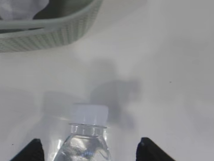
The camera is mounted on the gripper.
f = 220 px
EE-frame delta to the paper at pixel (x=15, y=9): Left 0.059 meters, up 0.065 meters, forward 0.099 meters.
